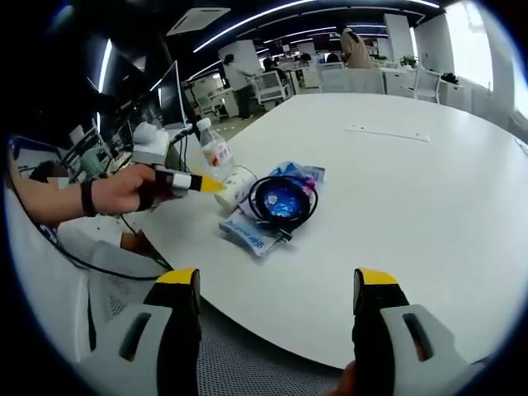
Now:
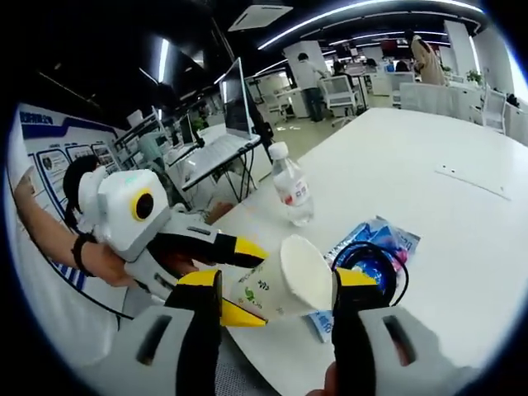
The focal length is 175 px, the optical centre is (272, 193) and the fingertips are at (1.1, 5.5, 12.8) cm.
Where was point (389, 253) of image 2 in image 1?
[298, 181]
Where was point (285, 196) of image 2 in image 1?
[211, 159]
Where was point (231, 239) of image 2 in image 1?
[171, 174]
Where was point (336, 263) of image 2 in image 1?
[252, 194]
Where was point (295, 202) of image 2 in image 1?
[220, 162]
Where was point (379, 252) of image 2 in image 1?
[285, 180]
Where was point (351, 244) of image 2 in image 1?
[262, 180]
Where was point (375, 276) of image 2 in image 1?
[291, 202]
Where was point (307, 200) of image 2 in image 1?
[229, 160]
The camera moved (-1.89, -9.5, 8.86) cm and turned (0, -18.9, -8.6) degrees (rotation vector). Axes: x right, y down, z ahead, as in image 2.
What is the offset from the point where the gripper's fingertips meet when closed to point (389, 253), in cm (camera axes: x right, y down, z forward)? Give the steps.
Same point in image 1: (298, 181)
Lens distortion: too large to triangulate
Depth by eye ≈ 20.4 cm
Right of the camera ≈ 17.3 cm
Down from the camera ≈ 8.9 cm
From the fingertips = (right, down, depth) − fingertips = (17.3, 8.9, 20.4) − (1.1, 5.5, 12.8) = (16.2, 3.4, 7.6) cm
Would the fingertips close on that exact spot? no
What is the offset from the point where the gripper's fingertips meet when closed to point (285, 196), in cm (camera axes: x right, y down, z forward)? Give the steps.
Same point in image 1: (211, 159)
Lens distortion: too large to triangulate
Depth by eye ≈ 31.7 cm
Right of the camera ≈ 2.3 cm
Down from the camera ≈ 0.7 cm
From the fingertips = (right, down, depth) − fingertips = (2.3, 0.7, 31.7) − (1.1, 5.5, 12.8) = (1.2, -4.8, 18.9) cm
Would the fingertips close on that exact spot? no
